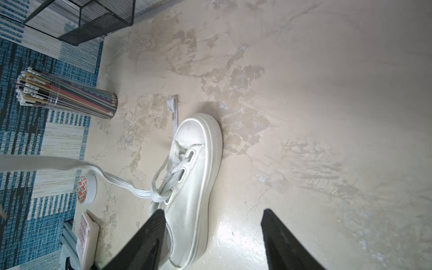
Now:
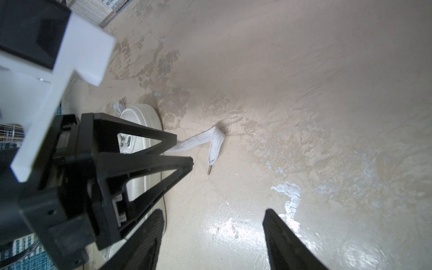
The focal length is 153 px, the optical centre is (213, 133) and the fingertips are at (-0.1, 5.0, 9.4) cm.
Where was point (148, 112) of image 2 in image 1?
[214, 128]
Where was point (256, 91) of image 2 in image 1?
[368, 154]
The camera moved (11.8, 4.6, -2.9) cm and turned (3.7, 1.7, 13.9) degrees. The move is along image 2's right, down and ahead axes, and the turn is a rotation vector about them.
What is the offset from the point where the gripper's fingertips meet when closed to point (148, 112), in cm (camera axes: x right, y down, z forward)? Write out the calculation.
In image 1: (214, 128)
Lens distortion: small
Corrected for the turn = (214, 128) rotated by (-3.7, -1.7, -13.9) degrees = (209, 138)
Parallax in x = 209 - 148 = 61 px
Pixels from centre = 209 - 213 = -4 px
Depth = (focal length · move right - pixels from centre · move ahead) / parallax = (153 · 11.8 - (-4) · (-2.9)) / 61 = (1805.4 - 11.6) / 61 = 1793.8 / 61 = 29.4 cm
Right of the camera ≈ -12.6 cm
Down from the camera ≈ -3.8 cm
From the fingertips = (right, down, depth) - fingertips = (-12.6, -3.8, 29.4) - (-0.1, 5.0, 9.4) = (-12.5, -8.8, 20.0) cm
Between the fingers? no
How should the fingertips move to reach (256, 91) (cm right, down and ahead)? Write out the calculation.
In image 1: (368, 154)
Lens distortion: small
Corrected for the turn = (368, 154) rotated by (-3.7, -1.7, -13.9) degrees = (361, 127)
Parallax in x = 361 - 256 = 105 px
Pixels from centre = 361 - 213 = 148 px
Depth = (focal length · move right - pixels from centre · move ahead) / parallax = (153 · 11.8 - 148 · (-2.9)) / 105 = (1805.4 - (-429.2)) / 105 = 2234.6 / 105 = 21.3 cm
Right of the camera ≈ 6.0 cm
Down from the camera ≈ -5.5 cm
From the fingertips = (right, down, depth) - fingertips = (6.0, -5.5, 21.3) - (-0.1, 5.0, 9.4) = (6.1, -10.5, 11.9) cm
Between the fingers? no
